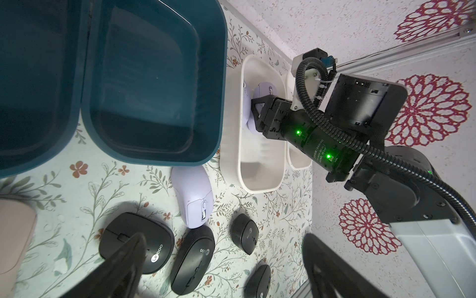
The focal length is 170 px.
**Question:** Suppose a leash fixed at the camera lets a toy go as far as the black mouse seen at <261, 273> at most. Could the toy get to the black mice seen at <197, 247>?
**Answer:** Yes.

**Question:** If the gripper pushed the white mouse seen at <191, 181> sideways away from itself, which way would the white mouse seen at <191, 181> slide, right or left, from the camera's view?
**Answer:** Left.

**Question:** To approach the white mouse seen at <191, 181> from its side facing toward the gripper, should you come in from the left or right, in the camera's view?
**Answer:** Right.

**Question:** Someone says the black mouse seen at <261, 273> is farther from the camera than the black mice. Are they right?
**Answer:** Yes.

